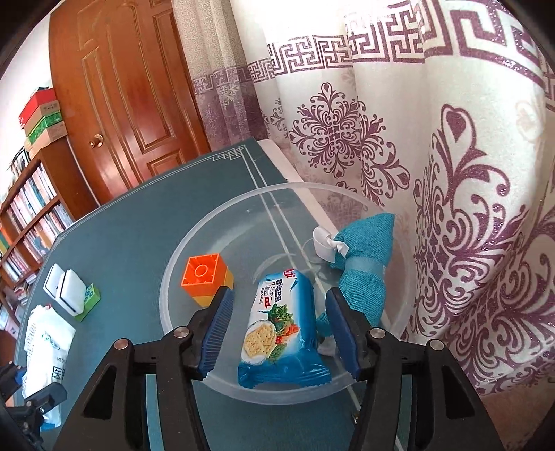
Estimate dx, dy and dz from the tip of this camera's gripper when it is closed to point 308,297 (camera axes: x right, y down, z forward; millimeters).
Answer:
(20, 7, 14)

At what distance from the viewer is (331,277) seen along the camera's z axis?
0.615ft

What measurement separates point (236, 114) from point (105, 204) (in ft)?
1.50

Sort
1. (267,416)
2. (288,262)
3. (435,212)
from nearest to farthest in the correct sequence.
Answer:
(435,212) → (267,416) → (288,262)

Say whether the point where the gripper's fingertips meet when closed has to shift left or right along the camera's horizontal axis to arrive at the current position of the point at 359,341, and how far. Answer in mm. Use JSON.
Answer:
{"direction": "right", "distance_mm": 31}

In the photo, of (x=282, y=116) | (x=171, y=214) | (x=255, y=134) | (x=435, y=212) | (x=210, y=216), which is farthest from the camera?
(x=255, y=134)

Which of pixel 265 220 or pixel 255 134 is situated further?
pixel 255 134

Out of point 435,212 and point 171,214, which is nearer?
point 435,212

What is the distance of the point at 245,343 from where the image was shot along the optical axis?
0.400ft

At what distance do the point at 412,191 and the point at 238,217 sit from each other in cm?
19.0

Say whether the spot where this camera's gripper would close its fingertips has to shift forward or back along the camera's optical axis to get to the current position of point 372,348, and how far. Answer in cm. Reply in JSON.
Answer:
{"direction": "back", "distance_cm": 6.0}

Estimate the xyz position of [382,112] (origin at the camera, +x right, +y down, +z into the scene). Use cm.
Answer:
(8.3, -9.7, 13.5)

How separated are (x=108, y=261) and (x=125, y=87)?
2.930 ft

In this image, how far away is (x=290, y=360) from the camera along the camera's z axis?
10.1 cm

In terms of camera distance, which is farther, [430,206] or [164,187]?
[164,187]

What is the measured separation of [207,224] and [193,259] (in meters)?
0.07

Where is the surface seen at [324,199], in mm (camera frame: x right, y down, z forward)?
(54, -41, 244)

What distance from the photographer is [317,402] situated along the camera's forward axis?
0.375 feet

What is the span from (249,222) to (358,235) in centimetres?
13.9

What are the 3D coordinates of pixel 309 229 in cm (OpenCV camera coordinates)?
(3.5, -0.6, 23.8)

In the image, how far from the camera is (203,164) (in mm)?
460

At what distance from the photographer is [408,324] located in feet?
0.44

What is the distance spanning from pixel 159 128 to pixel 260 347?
3.437ft

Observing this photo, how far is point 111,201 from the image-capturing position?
0.47 meters

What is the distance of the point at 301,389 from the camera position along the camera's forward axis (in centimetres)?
9.6

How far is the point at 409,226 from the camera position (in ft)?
0.52

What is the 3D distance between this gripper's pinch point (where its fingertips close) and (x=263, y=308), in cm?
2.5
